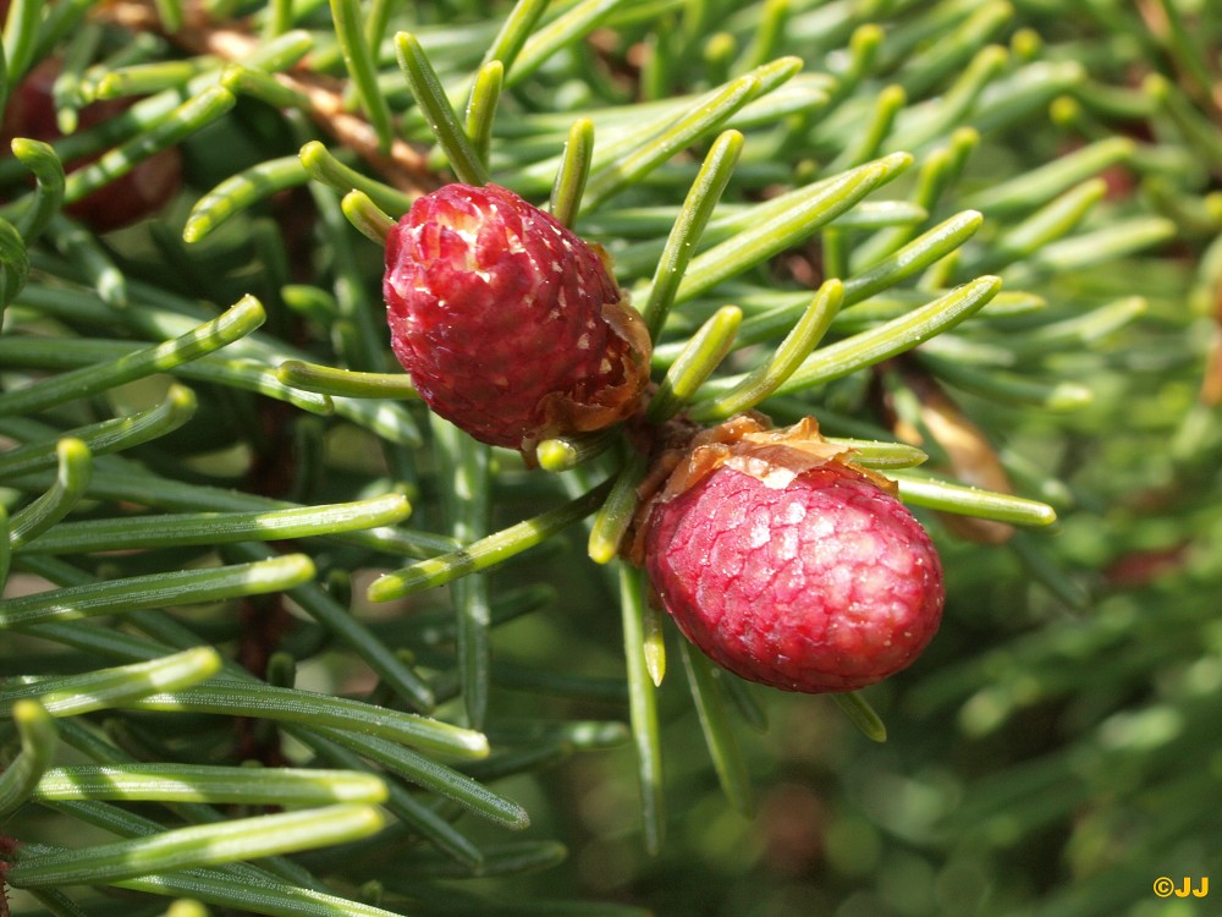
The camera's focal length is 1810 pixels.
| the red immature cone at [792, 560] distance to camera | 8.2 centimetres |
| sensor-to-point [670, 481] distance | 9.0 centimetres |
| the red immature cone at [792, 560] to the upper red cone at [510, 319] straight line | 1.7 centimetres |
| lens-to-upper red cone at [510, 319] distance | 8.2 centimetres |
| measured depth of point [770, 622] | 8.2 centimetres |
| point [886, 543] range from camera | 8.2 centimetres |
